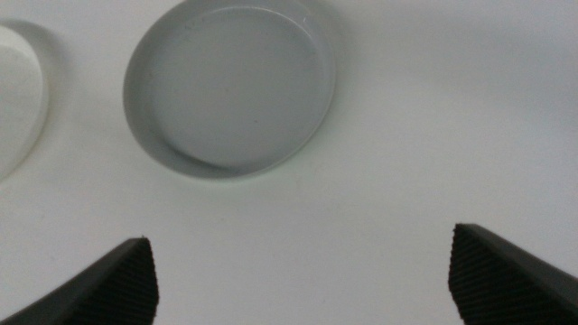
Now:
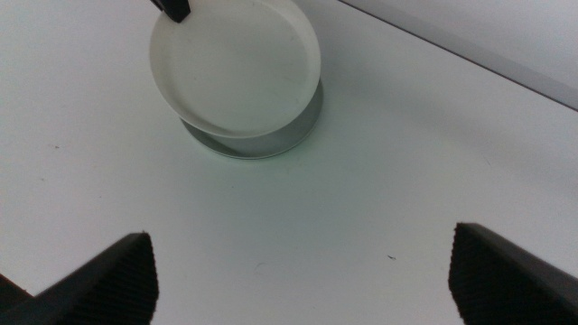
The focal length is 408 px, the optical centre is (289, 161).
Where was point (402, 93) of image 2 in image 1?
[453, 38]
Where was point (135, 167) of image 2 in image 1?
[89, 207]
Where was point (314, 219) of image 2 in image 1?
[343, 251]
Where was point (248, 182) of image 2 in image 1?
[242, 208]
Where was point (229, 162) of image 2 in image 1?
[213, 181]
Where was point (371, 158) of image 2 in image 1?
[418, 145]
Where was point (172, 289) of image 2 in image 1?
out of view
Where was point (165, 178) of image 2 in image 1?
[130, 217]
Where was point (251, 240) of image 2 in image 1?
[254, 294]
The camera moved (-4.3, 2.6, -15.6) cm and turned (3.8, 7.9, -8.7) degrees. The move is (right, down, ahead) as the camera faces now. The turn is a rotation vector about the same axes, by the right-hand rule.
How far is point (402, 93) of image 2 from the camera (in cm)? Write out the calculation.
Same point in image 1: (453, 38)
Lens distortion: small
With the camera's turn undone = (453, 38) rotated by (-3.8, -7.9, 8.7) degrees = (402, 92)
Disparity in y = 92 - 93 = -1 px, too small to triangulate
Depth ~ 54.1 cm
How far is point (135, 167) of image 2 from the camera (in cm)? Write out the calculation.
Same point in image 1: (89, 207)
Lens distortion: small
With the camera's turn undone = (89, 207) rotated by (-3.8, -7.9, 8.7) degrees = (4, 201)
Disparity in x = 4 - 135 = -131 px
Pixels from centre = 4 - 289 = -285 px
Depth = (focal length * move right - pixels from centre * move ahead) / disparity = (408 * (-4.3) - (-285) * (-15.6)) / (-131) = (-1754.4 - 4446) / (-131) = -6200.4 / (-131) = 47.3 cm
